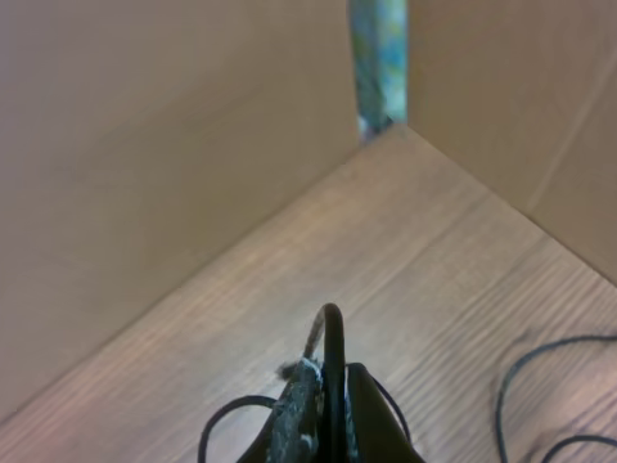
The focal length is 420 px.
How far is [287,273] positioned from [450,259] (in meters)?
0.198

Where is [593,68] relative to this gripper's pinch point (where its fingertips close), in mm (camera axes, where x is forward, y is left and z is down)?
(205, -211, -159)

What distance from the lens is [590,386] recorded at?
0.392 m

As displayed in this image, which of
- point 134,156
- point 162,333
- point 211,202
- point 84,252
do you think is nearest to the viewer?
point 134,156

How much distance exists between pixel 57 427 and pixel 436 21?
59.9 cm

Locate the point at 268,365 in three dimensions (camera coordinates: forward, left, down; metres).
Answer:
(0.471, 0.044, 0.150)

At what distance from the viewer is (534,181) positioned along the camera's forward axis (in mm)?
436

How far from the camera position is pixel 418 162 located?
1.816 ft

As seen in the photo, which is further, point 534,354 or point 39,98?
point 534,354

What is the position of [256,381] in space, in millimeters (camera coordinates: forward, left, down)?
(465, 56, 165)

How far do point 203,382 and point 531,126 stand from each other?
1.442 feet

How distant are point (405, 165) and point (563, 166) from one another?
20.8 centimetres

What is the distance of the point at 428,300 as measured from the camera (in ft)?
1.529

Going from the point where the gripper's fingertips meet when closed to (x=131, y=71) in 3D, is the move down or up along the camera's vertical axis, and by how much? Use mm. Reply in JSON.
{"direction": "up", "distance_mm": 155}

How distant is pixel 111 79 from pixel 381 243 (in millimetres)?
330

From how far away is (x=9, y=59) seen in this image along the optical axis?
27.3 centimetres

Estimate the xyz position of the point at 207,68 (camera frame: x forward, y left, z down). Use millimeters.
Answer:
(360, 85, -138)

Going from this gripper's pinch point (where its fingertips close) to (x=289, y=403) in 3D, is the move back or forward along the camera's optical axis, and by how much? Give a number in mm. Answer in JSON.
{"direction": "back", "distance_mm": 22}

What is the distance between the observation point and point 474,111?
17.44 inches

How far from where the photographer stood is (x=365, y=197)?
0.546 m

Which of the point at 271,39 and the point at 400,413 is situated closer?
the point at 271,39

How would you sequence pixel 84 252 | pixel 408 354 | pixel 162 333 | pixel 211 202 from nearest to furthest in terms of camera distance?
1. pixel 84 252
2. pixel 408 354
3. pixel 211 202
4. pixel 162 333

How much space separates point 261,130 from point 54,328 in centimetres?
29.7

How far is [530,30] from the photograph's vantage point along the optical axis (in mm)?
323

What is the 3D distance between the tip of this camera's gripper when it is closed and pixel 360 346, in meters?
0.379

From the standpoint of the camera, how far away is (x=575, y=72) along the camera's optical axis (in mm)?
314

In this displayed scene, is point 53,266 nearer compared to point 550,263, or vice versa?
point 53,266
